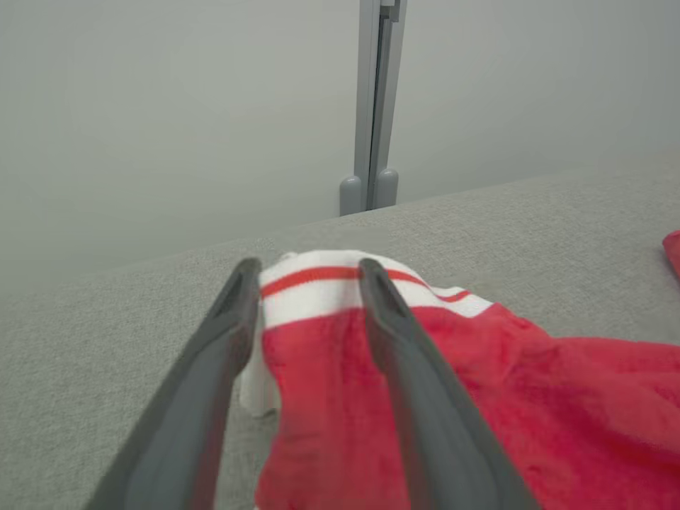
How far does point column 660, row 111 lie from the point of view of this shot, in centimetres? around 69.6 centimetres
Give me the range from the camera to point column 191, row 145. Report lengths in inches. around 18.3 inches
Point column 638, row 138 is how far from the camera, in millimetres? around 731 millimetres
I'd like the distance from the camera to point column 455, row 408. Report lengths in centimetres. around 6.4 centimetres
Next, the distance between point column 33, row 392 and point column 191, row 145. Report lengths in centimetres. around 36.7 centimetres
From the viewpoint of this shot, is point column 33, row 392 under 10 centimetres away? no
